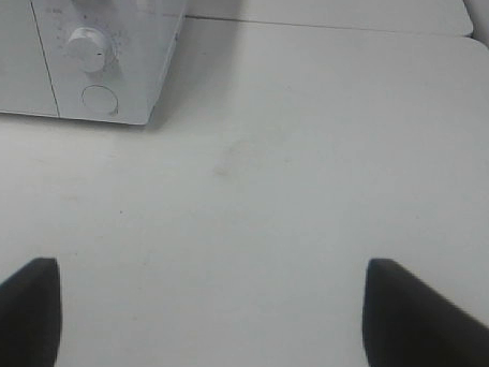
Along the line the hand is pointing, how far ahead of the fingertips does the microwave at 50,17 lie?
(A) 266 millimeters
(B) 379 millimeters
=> B
